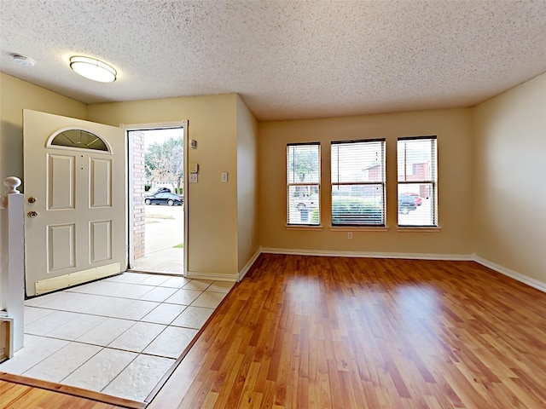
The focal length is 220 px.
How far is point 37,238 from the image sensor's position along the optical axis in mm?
2518

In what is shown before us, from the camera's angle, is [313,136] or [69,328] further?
[313,136]

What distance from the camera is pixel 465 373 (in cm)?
141

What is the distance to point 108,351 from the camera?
5.33 feet

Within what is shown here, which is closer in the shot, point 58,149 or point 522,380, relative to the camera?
point 522,380

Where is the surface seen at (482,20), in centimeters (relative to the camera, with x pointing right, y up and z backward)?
(164, 145, -171)

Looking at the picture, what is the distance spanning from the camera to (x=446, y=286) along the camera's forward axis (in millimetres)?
2717

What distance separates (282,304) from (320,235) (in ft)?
6.57

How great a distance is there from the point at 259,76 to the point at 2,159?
9.92 ft

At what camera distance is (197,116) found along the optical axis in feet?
9.93

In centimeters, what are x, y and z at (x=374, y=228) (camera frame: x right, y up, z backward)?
(183, -44, -391)

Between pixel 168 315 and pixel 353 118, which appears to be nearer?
pixel 168 315

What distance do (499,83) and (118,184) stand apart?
5313mm

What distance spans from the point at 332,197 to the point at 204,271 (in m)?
2.54

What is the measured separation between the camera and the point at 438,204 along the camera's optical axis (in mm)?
3744

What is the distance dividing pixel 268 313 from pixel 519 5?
3.17m

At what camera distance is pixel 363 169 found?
13.0 feet

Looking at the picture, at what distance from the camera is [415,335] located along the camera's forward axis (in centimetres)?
181

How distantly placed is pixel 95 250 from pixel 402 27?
418 centimetres

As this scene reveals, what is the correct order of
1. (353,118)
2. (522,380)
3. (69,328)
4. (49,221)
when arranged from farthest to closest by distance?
(353,118), (49,221), (69,328), (522,380)

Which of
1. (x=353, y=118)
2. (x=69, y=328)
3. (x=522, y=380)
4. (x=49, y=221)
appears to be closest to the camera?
(x=522, y=380)

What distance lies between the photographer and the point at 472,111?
11.8 ft

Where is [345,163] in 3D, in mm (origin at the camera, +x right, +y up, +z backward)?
(1341, 761, -4020)
